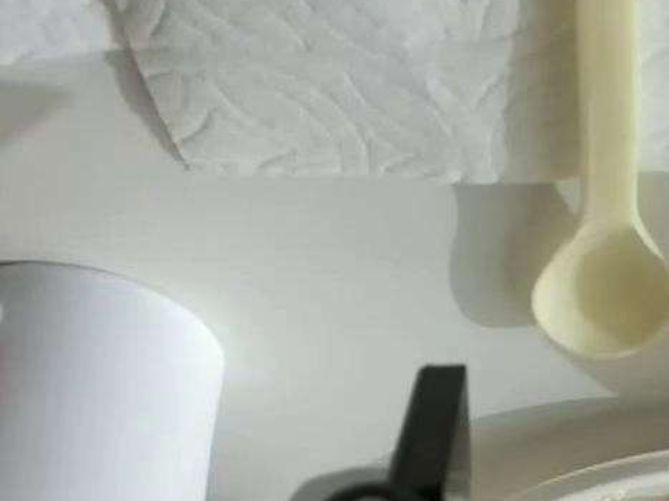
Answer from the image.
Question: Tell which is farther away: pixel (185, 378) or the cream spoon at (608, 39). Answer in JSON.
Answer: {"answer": "pixel (185, 378)"}

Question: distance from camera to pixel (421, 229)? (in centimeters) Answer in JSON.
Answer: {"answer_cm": 24.8}

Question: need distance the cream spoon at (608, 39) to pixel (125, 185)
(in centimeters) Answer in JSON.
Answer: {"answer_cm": 11.5}

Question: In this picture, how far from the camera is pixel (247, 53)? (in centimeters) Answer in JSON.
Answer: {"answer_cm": 21.0}

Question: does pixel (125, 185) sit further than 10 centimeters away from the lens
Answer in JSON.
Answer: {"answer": true}

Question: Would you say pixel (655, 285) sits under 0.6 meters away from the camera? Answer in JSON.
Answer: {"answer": true}

